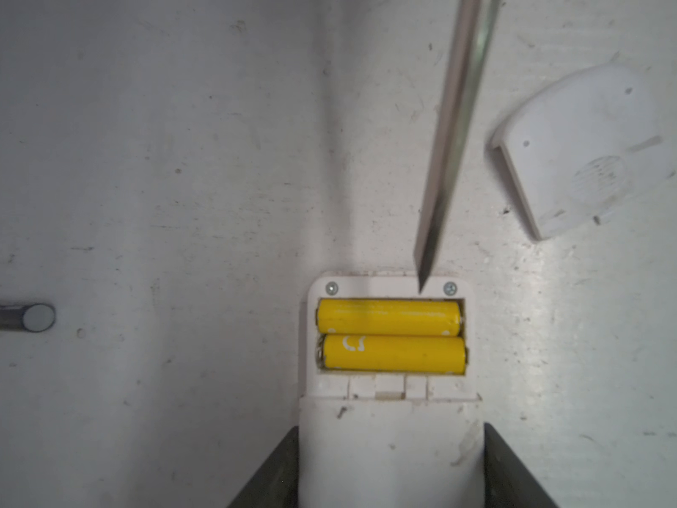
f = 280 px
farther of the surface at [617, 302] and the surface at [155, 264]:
The surface at [155, 264].
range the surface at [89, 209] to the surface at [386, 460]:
14 cm.
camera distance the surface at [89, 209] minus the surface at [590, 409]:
5 cm.
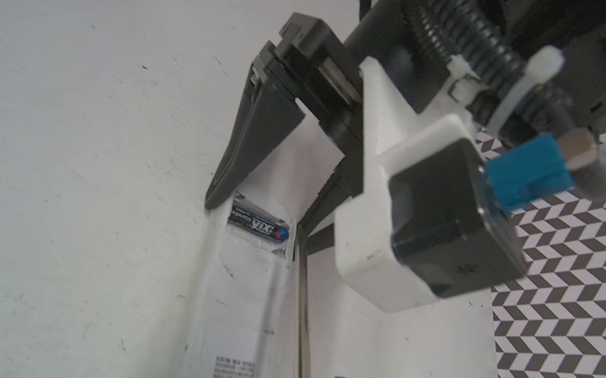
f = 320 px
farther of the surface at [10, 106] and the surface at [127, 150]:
The surface at [127, 150].
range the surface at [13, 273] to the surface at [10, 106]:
7 cm.
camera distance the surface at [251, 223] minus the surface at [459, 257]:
10 cm.
